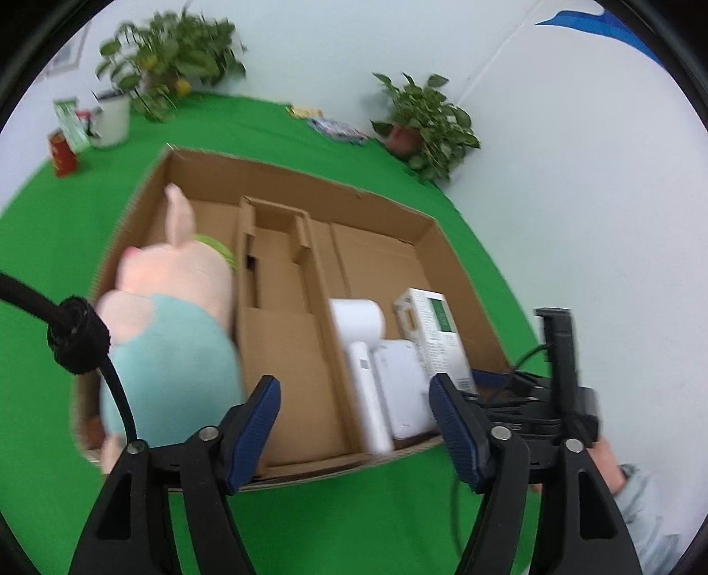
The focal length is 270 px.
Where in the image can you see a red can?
(61, 153)

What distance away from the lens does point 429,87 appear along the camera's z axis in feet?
2.42

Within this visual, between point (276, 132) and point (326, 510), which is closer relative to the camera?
point (326, 510)

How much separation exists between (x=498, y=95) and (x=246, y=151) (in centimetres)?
86.3

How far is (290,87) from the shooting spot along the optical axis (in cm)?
68.9

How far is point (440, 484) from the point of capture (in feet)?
0.84

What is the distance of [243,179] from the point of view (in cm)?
30.8

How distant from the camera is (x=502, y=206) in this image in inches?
27.17

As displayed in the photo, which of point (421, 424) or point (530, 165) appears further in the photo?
point (530, 165)

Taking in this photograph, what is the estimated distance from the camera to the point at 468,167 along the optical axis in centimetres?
79.2

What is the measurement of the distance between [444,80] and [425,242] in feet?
2.64

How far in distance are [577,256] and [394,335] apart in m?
0.55

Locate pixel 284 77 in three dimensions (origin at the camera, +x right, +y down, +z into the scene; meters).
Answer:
(-0.232, -0.771, 0.649)

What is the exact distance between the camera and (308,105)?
765mm

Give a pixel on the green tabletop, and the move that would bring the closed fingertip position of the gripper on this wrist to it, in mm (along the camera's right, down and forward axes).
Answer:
(375, 520), offset (22, 175, 74)

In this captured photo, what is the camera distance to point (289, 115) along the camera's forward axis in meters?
0.77

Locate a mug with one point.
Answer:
(111,116)

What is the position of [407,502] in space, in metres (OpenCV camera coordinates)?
(0.057, 0.208, 0.229)

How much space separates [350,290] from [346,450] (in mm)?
202

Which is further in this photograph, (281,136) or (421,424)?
(281,136)
